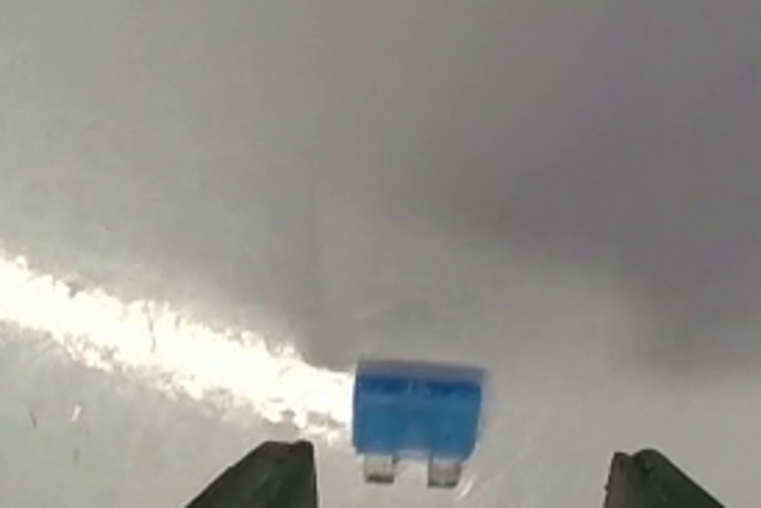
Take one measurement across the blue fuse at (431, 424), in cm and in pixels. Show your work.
Real span ≈ 1.9 cm
Endpoints: (354, 418), (479, 429)
Apparent span = √((479 − 354)² + (429 − 418)²) = 125 px
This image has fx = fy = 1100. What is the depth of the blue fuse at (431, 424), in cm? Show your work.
Depth = focal length × real span ÷ apparent span = 1100 × 1.9 ÷ 125 = 16.7 cm
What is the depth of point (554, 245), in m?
0.155
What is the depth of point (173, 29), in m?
0.140
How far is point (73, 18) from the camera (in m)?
0.139
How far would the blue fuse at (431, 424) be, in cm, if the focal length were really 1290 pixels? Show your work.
Depth = focal length × real span ÷ apparent span = 1290 × 1.9 ÷ 125 = 19.6 cm
